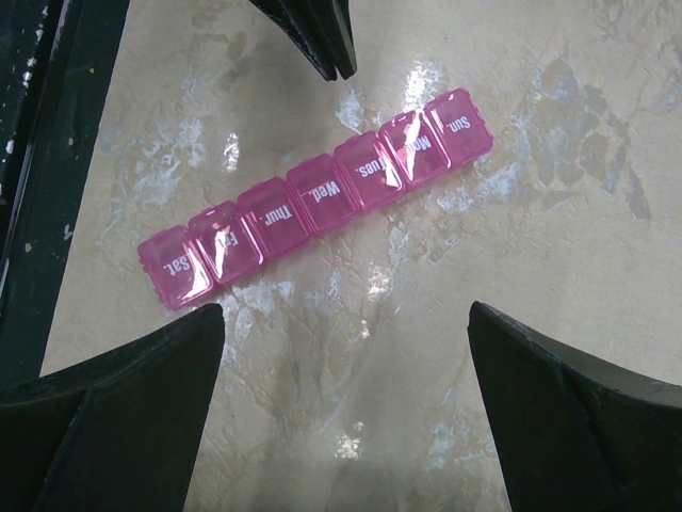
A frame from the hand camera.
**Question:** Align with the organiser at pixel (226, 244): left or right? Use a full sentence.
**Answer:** Horizontally, the organiser at pixel (226, 244) is offset from the gripper to the left.

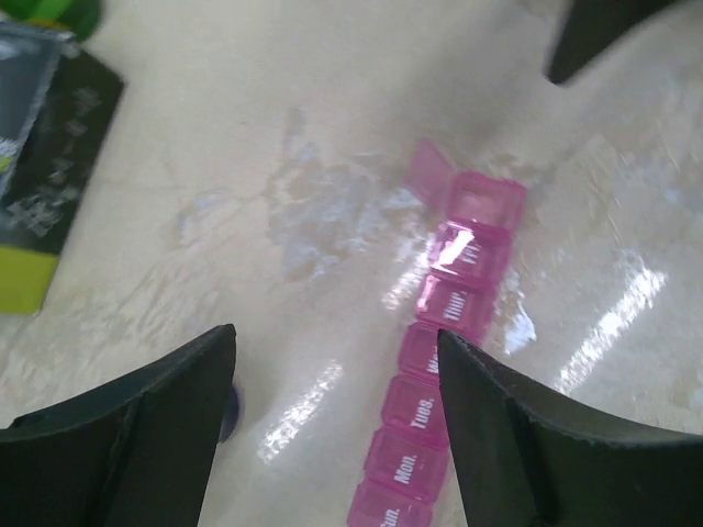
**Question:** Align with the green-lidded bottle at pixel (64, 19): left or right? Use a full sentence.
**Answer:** Horizontally, the green-lidded bottle at pixel (64, 19) is offset from the gripper to the left.

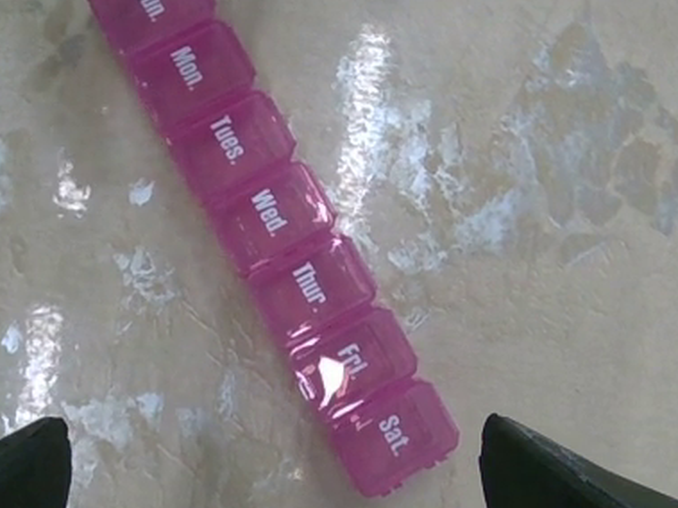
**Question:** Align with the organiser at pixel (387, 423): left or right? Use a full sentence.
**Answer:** Horizontally, the organiser at pixel (387, 423) is offset from the gripper to the right.

